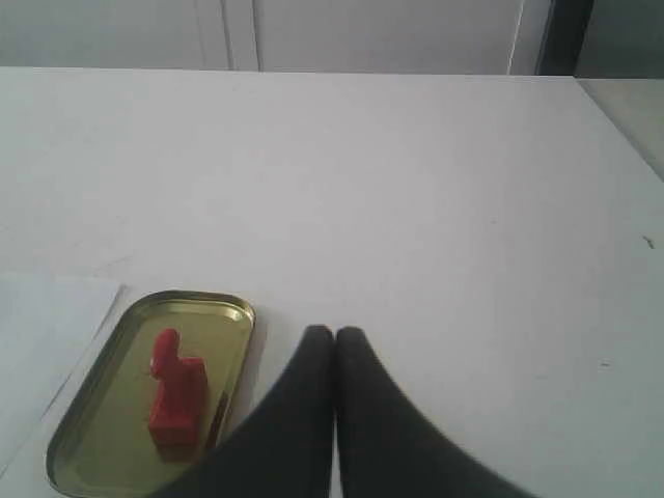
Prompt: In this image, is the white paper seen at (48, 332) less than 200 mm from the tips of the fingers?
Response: No

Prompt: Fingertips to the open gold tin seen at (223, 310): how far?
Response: 242 mm

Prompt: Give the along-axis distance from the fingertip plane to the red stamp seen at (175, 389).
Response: 130 mm

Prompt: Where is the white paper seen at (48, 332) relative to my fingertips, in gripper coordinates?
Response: Left by 184 mm, down by 109 mm, forward by 193 mm

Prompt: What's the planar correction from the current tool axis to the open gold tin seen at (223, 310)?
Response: Left by 72 mm, down by 102 mm

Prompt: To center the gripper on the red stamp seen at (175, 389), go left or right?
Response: Left

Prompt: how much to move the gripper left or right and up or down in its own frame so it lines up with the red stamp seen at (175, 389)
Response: Left by 84 mm, down by 107 mm

